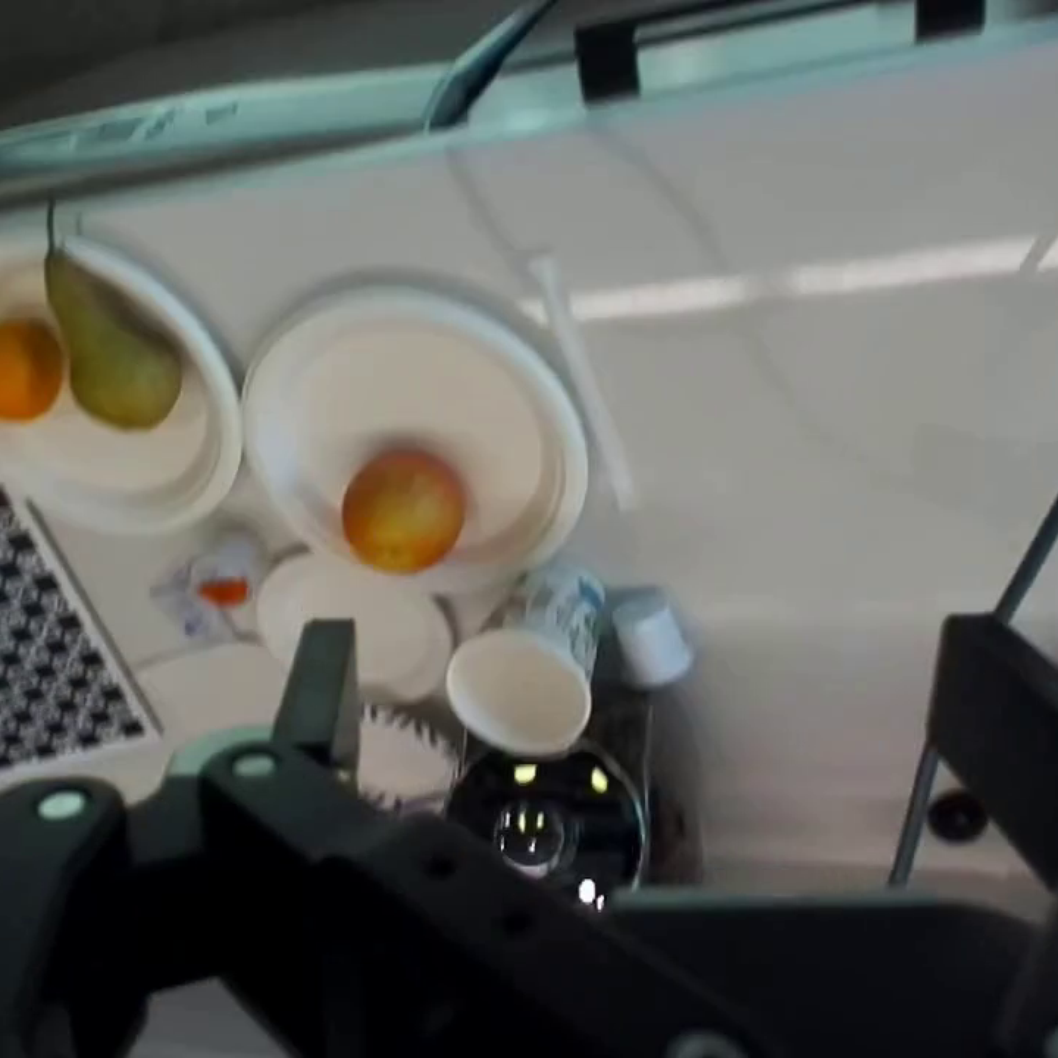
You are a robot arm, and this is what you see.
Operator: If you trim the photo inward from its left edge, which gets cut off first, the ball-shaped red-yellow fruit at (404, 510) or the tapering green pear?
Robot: the tapering green pear
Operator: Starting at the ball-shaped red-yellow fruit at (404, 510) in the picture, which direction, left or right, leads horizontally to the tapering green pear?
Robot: left
